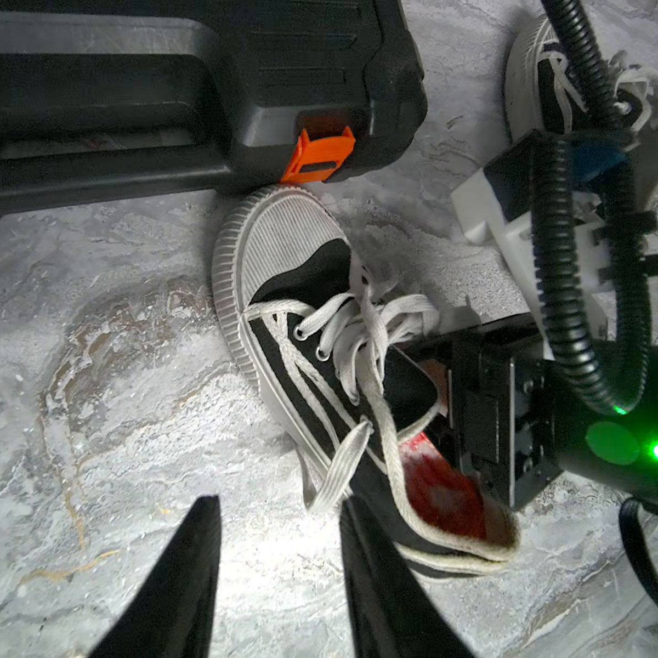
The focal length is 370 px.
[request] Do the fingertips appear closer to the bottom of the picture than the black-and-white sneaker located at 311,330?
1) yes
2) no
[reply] 1)
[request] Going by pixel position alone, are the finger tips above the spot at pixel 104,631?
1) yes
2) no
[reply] 1)
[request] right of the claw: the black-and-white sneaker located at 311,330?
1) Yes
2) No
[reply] 1)
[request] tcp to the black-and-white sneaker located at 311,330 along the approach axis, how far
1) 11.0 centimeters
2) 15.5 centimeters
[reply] 1)
